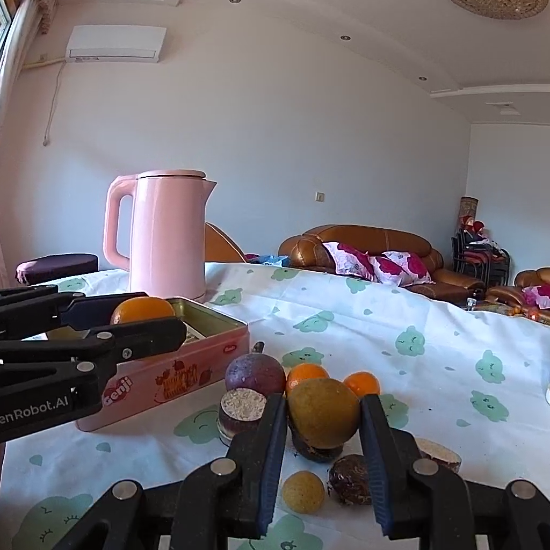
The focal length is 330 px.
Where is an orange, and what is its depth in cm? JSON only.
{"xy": [135, 308], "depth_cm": 15.4}
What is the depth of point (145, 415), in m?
0.24
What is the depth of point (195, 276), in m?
0.52
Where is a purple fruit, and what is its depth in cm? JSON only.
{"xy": [252, 371], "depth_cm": 25.5}
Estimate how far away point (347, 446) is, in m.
0.24
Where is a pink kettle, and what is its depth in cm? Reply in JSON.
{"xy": [168, 201], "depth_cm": 45.3}
